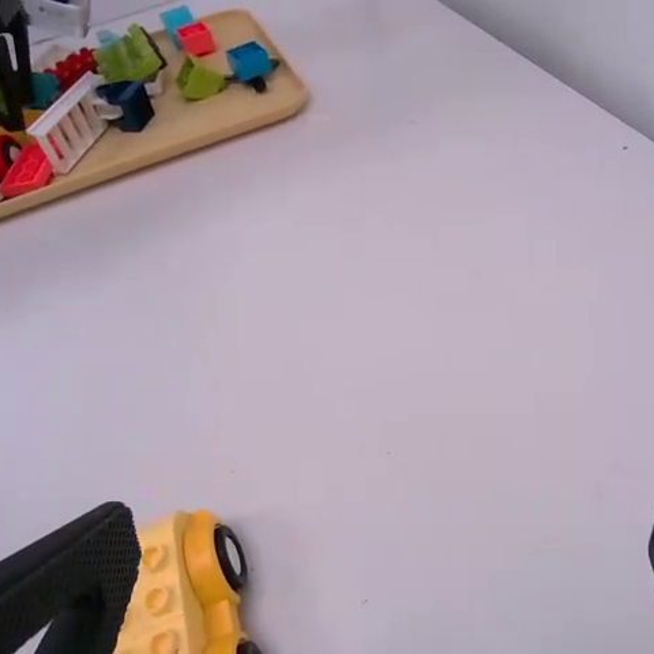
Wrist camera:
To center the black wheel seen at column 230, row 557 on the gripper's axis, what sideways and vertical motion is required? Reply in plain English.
Move 6.7 cm left and 10.8 cm down.
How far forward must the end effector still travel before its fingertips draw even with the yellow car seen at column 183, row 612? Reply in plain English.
5.6 cm along the approach axis.
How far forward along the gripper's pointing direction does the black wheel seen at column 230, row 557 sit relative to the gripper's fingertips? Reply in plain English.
About 8.7 cm.
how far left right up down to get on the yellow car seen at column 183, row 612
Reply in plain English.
7.4 cm left and 9.9 cm down, roughly.
